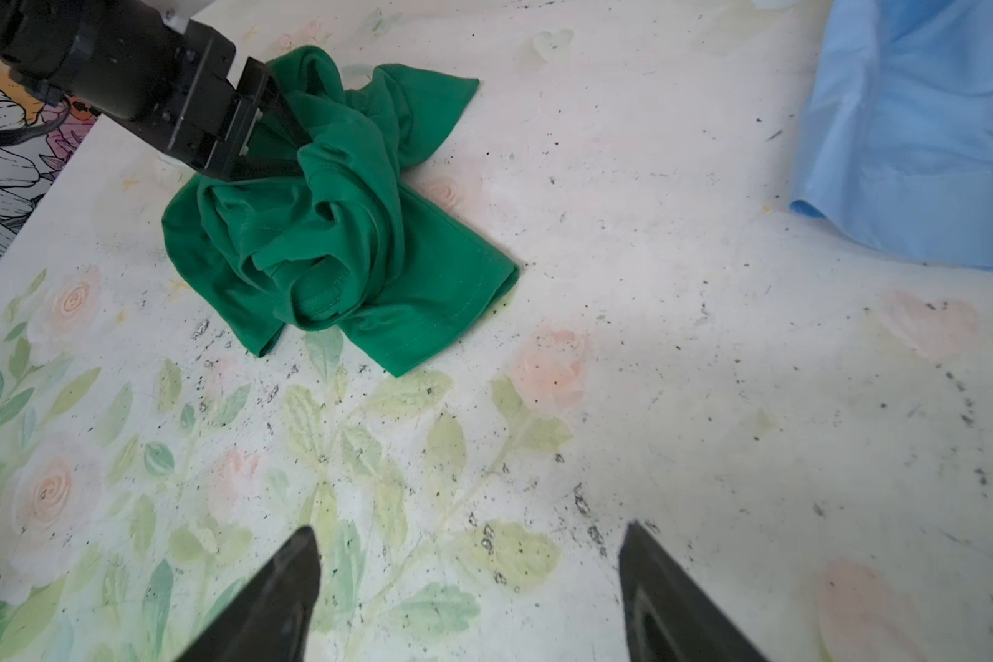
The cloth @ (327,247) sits 20 centimetres from the gripper's fingertips.
